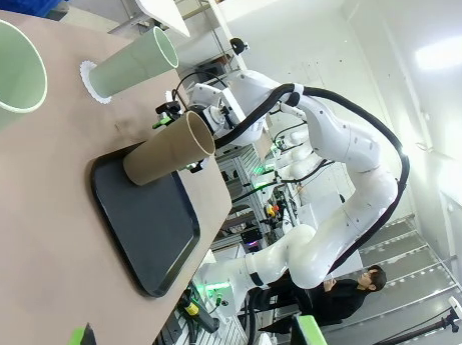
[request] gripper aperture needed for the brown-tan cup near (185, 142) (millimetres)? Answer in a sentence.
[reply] A grasp on the brown-tan cup near (185, 142) requires a jaw opening of about 73 millimetres.
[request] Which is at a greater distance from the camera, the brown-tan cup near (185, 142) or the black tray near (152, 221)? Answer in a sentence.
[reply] Depth comparison of the brown-tan cup near (185, 142) and the black tray near (152, 221): the farther is the black tray.
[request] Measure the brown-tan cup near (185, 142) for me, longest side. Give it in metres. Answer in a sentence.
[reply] The actual length of the brown-tan cup near (185, 142) is close to 0.168 metres.
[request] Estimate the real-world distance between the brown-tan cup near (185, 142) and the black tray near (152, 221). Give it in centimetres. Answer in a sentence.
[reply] The actual distance between the brown-tan cup near (185, 142) and the black tray near (152, 221) is close to 17.8 centimetres.
